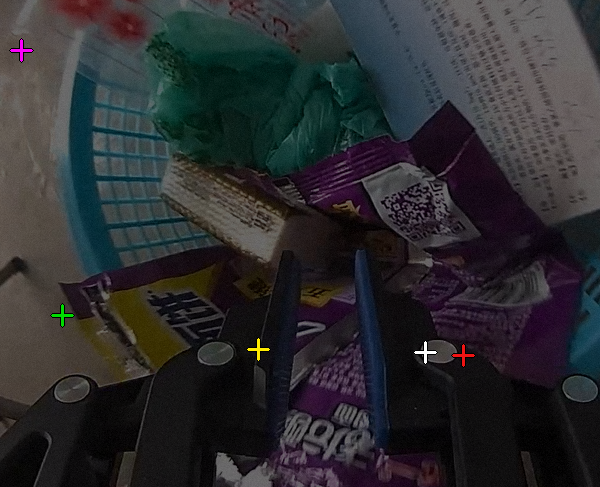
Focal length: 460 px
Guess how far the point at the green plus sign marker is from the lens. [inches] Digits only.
21.0
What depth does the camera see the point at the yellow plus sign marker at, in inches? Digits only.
3.4
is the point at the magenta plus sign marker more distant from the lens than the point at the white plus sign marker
Yes
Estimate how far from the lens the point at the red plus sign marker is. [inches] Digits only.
3.0
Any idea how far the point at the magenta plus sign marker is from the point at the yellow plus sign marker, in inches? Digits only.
28.3
